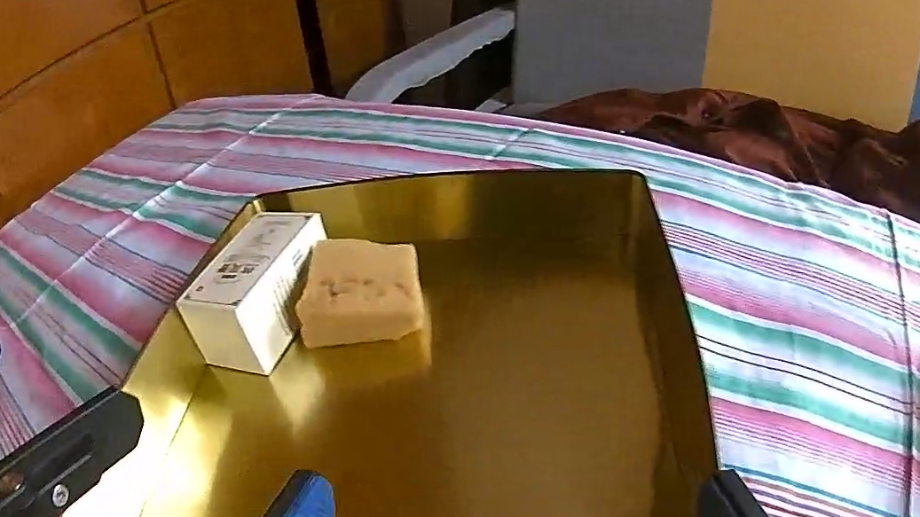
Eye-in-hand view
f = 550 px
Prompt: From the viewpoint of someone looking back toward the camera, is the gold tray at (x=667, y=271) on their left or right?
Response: Left

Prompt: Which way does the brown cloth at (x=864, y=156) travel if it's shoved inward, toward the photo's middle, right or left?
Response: Left

